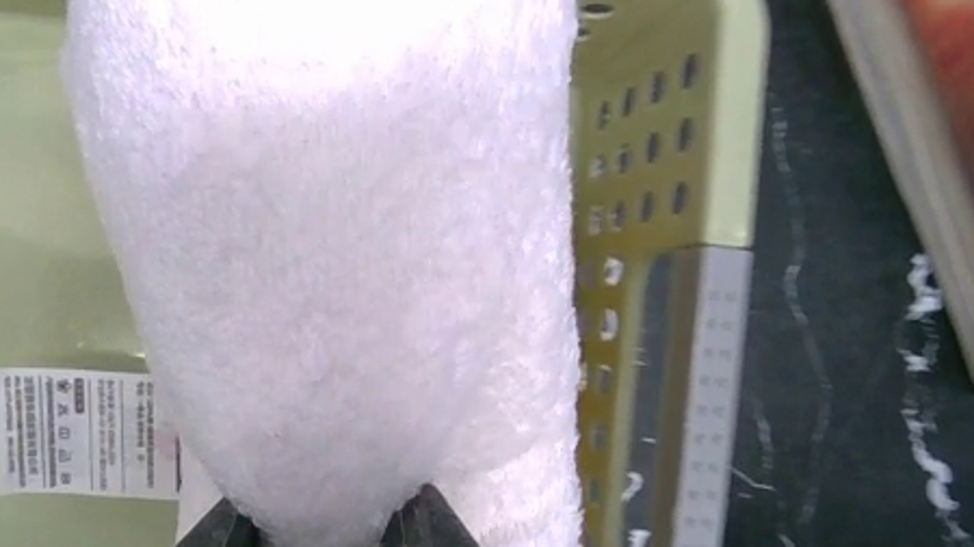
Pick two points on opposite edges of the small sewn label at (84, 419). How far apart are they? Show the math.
Actual size: about 3.5 cm
Edges: (82, 494), (86, 373)
Size in pixels = sqrt((86 - 82)^2 + (494 - 373)^2) = 121 px
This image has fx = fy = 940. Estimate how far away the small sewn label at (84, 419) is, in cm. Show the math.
Distance = focal length * actual size / size in pixels = 940 * 3.5 / 121 = 27.2 cm
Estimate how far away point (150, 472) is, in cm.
27.4
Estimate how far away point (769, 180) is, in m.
0.294
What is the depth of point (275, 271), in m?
0.107
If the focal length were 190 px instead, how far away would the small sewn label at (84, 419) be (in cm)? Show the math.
Distance = focal length * actual size / size in pixels = 190 * 3.5 / 121 = 5.5 cm
